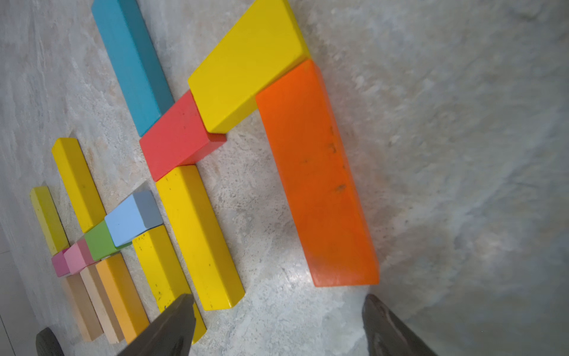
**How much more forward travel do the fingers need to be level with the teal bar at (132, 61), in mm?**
86

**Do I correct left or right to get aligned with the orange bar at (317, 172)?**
right

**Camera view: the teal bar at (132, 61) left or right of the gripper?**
left

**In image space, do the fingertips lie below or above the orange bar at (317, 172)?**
below

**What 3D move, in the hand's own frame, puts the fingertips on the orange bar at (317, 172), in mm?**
17 right, 56 up, 16 forward

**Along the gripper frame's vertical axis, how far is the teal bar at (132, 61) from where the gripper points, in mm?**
99 up

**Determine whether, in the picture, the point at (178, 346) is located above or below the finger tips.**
below

